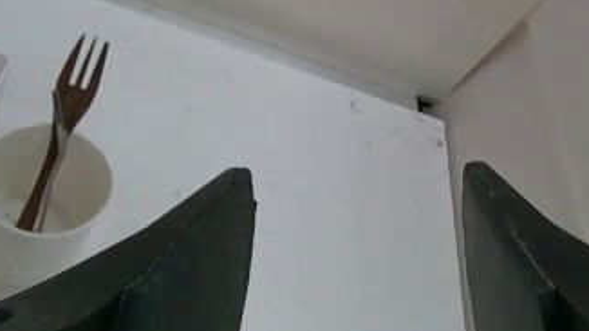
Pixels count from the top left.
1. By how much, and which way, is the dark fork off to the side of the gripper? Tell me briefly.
About 18.0 centimetres to the left, I think.
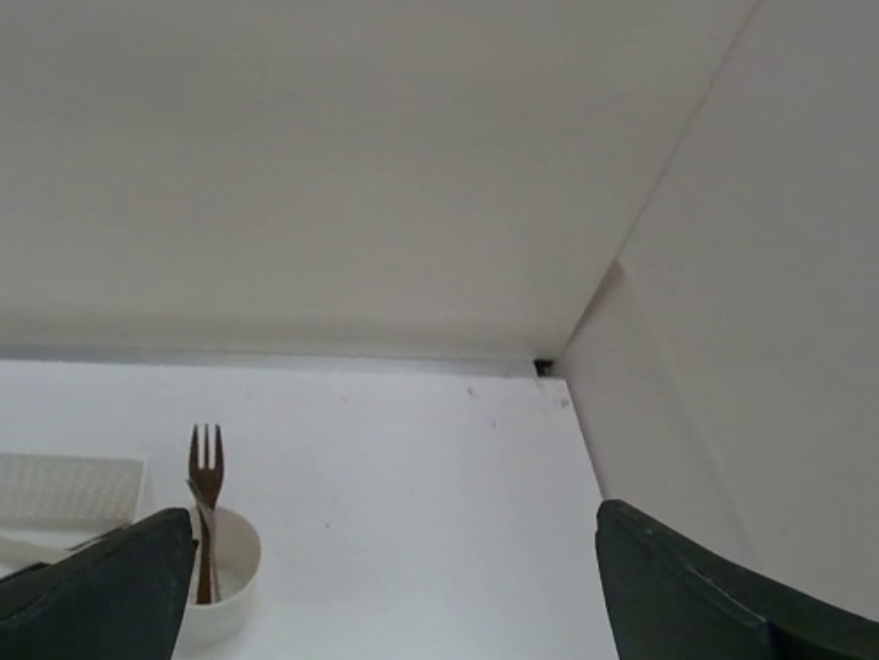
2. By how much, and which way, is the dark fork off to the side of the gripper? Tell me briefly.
About 13.6 centimetres to the left, I think.
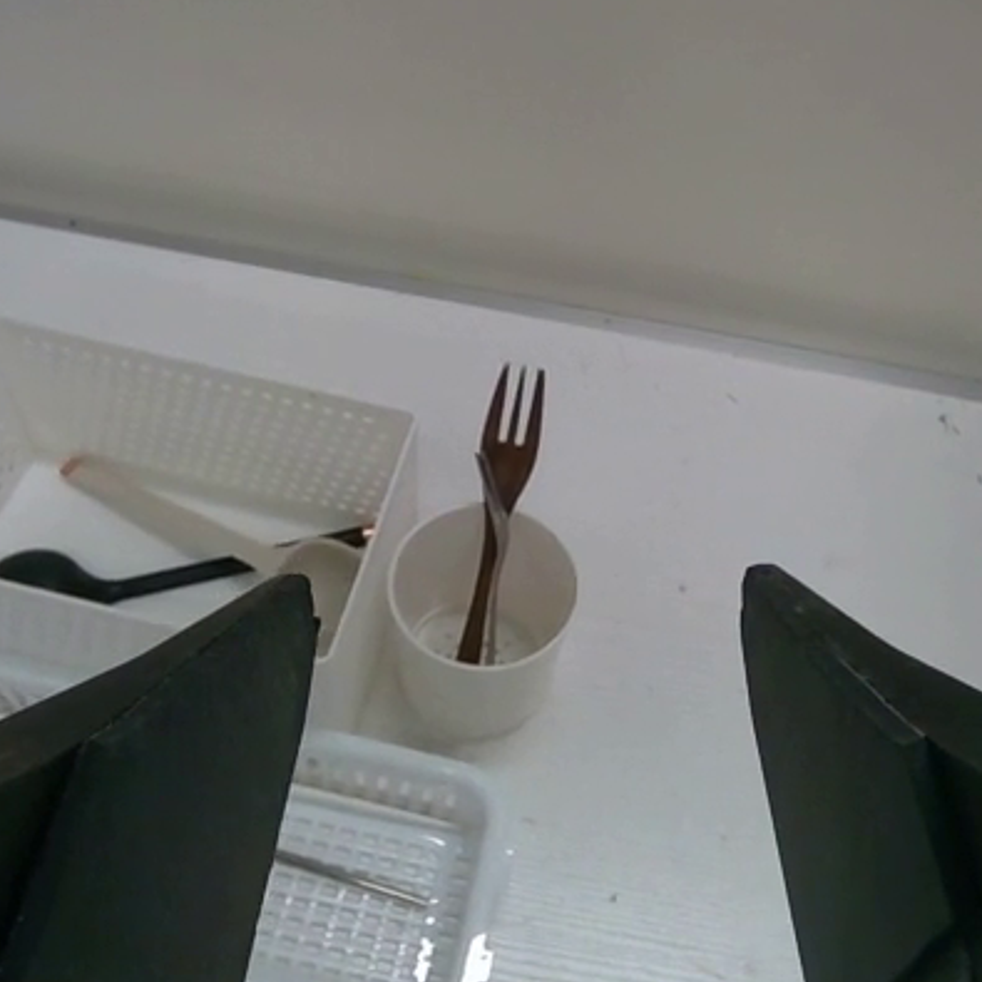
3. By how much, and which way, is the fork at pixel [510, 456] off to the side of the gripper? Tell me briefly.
About 1.5 centimetres to the left, I think.
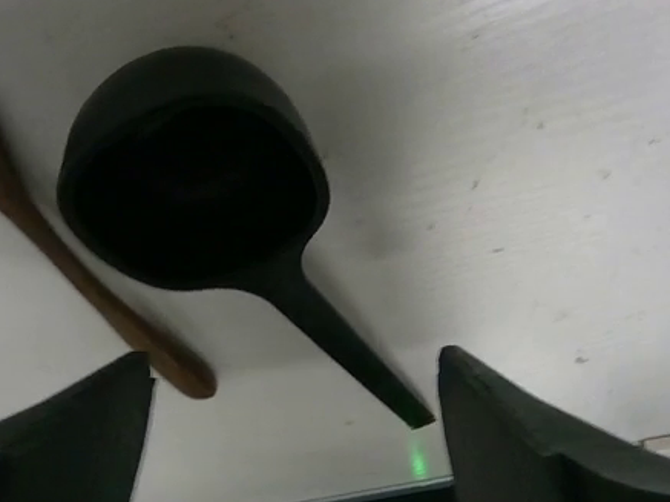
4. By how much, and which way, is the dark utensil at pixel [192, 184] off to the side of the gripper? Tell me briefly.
About 2.1 centimetres to the left, I think.
